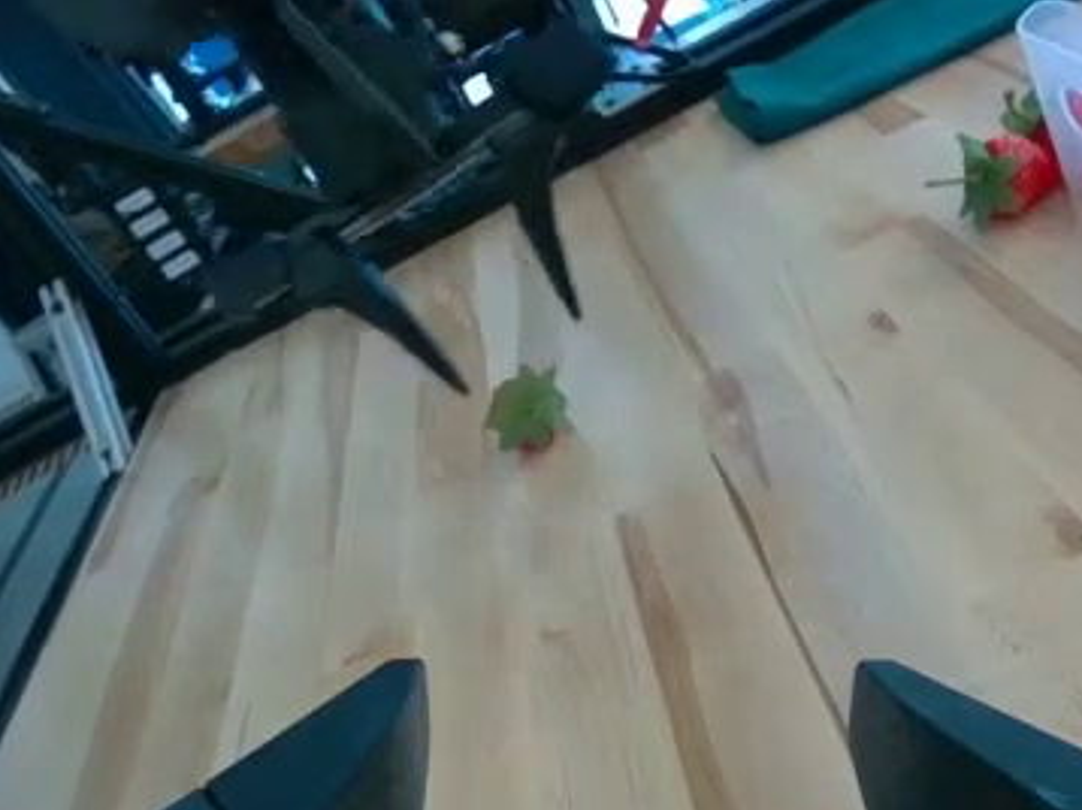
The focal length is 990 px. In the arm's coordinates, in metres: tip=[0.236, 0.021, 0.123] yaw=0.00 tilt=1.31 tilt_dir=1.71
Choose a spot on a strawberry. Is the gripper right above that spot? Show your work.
Strawberry: at (1010, 173)
Going straight down, the gripper lands: below the picture
Error right in the picture ≈ 0.125 m
Error up in the picture ≈ 0.326 m
Picture right, in the arm's axes = (cos(yaw), sin(yaw)) = (cos(0.00), sin(0.00)) = (1.000, 0.000)
Picture up, in the arm's axes = (-sin(yaw), cos(yaw)) = (0.000, 1.000)
Move = error right × picture right + error up × picture up = 0.125 × (1.000, 0.000) + 0.326 × (0.000, 1.000) = (0.125, 0.326) m
Target = tip + move = (0.236, 0.021) + (0.125, 0.326) = (0.361, 0.347) m
Length of the move = √(0.125² + 0.326²) = 0.349 m
Lined up (within 0.02 m)? 0.349 ≥ 0.02, so no
